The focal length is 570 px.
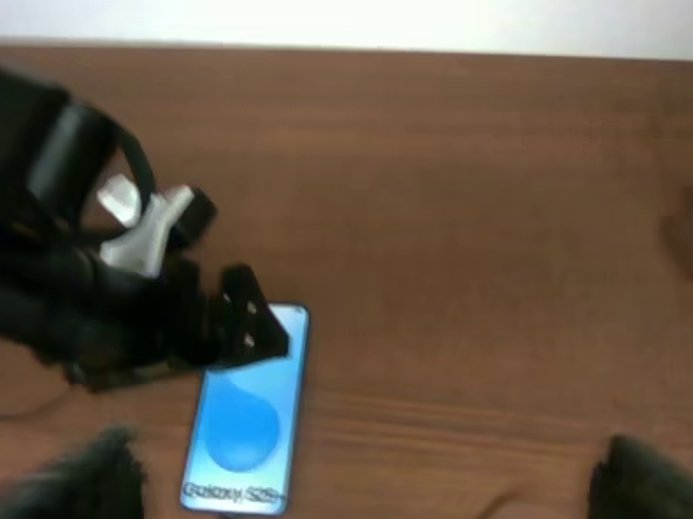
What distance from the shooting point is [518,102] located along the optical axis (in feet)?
1.901

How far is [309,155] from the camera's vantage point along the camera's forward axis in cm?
55.9

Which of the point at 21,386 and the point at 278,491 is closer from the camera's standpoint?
the point at 278,491

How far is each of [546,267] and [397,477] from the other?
21.6 cm

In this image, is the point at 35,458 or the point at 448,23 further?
the point at 448,23

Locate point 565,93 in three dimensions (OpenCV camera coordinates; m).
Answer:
(0.231, -0.174, 0.583)

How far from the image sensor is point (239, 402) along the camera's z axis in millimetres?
429

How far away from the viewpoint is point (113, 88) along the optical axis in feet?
2.031

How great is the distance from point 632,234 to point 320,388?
12.06 inches

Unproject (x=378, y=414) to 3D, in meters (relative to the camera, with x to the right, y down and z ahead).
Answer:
(0.025, 0.117, 0.430)

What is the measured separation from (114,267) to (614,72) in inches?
21.27

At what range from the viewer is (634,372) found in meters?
0.434

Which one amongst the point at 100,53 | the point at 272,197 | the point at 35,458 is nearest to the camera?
the point at 35,458

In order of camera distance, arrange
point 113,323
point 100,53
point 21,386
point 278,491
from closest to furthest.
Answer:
point 113,323, point 278,491, point 21,386, point 100,53

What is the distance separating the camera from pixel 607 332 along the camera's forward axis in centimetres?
45.2

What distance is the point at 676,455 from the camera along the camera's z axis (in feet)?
1.324

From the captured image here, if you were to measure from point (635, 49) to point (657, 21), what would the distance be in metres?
0.037

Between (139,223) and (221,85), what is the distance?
305 millimetres

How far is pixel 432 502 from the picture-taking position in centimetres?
39.9

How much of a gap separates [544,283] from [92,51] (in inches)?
21.65

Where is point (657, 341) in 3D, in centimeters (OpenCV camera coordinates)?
(25.0, 6.6, 44.6)

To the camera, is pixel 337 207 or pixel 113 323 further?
pixel 337 207

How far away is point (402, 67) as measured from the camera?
614mm
